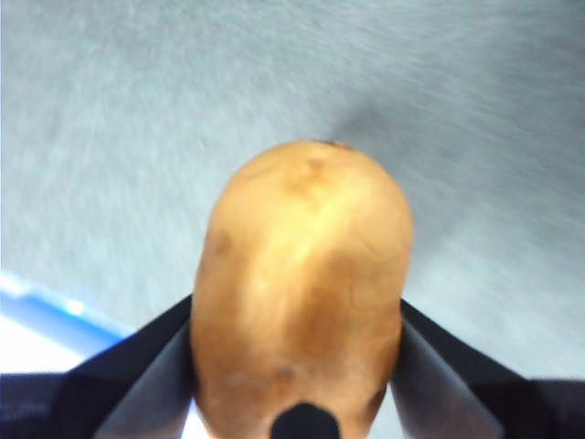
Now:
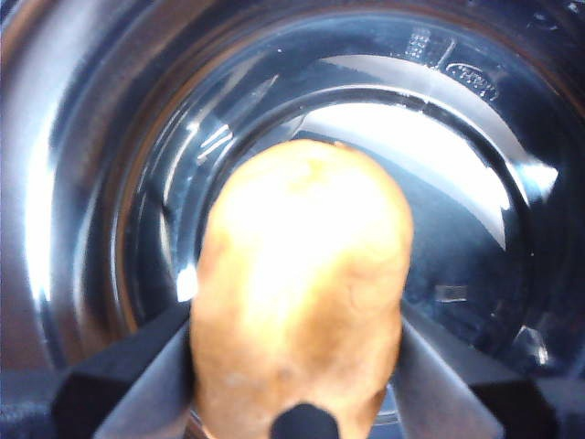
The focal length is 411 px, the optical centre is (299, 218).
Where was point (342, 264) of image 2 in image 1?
moved
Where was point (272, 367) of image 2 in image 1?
moved
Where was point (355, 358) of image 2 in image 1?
moved
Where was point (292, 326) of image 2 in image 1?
moved
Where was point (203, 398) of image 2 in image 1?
moved
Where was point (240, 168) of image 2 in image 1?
moved
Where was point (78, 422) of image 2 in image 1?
on the gripper
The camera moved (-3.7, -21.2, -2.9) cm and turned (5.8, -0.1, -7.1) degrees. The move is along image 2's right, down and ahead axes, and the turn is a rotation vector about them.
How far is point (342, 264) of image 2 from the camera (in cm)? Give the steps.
Match in image 1: it moved, so can't triangulate
Estimated depth ≈ 8.7 cm
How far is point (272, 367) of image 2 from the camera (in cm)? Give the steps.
Match in image 1: it moved, so can't triangulate
Estimated depth ≈ 8.2 cm
